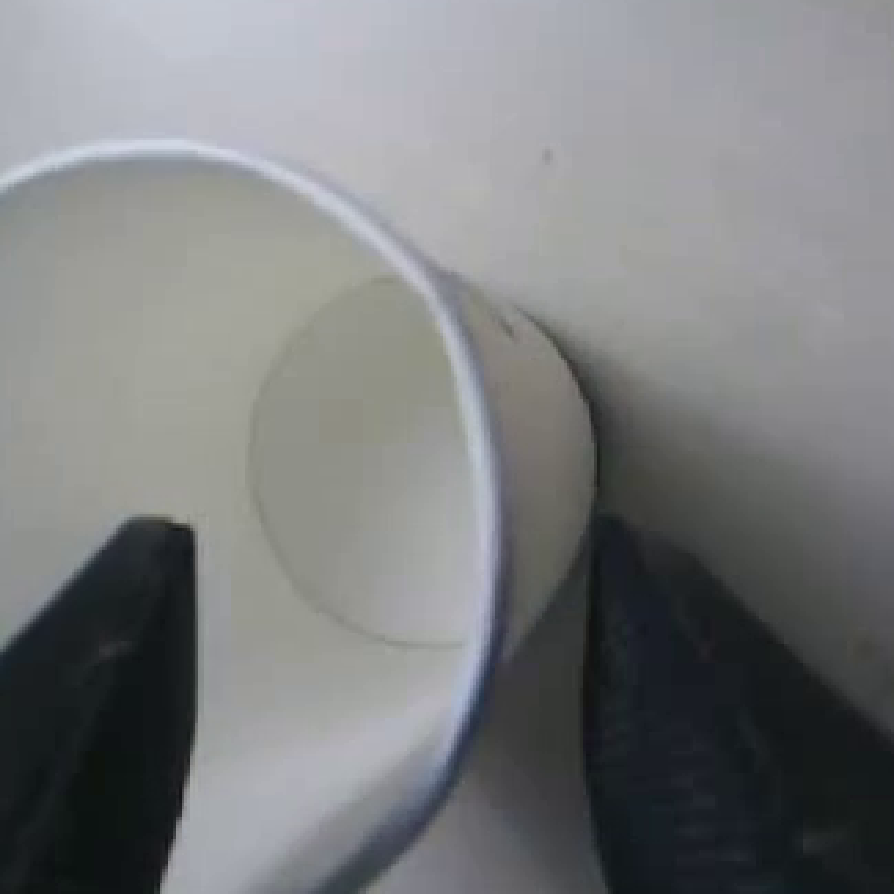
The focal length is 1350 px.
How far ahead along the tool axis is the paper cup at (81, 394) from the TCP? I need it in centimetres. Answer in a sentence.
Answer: Only counting the approach direction, the paper cup at (81, 394) is forward of the fingertip plane by 4.6 centimetres.
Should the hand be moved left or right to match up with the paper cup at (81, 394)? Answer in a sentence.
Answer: From the hand's current position, the paper cup at (81, 394) is to the left.
